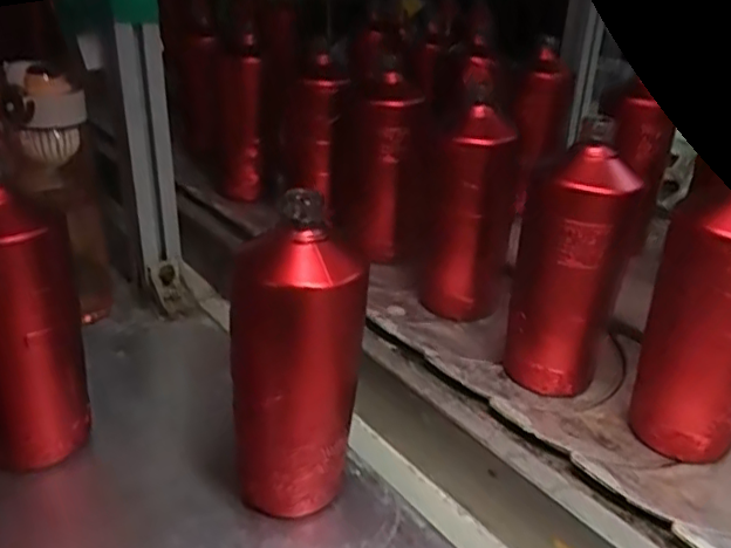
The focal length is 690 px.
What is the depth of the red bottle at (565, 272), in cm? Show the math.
Edge pixels: (601, 116), (539, 394)
Real span ≈ 21.5 cm
Span in pixels = √((601 − 539)² + (394 − 116)²) = 285 px
Distance = focal length × real span / span in pixels = 690 × 21.5 / 285 = 52.1 cm
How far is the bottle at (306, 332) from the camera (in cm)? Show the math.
Edge pixels: (313, 189), (276, 517)
Real span ≈ 21.0 cm
Span in pixels = √((313 − 276)² + (517 − 189)²) = 330 px
Distance = focal length × real span / span in pixels = 690 × 21.0 / 330 = 43.9 cm
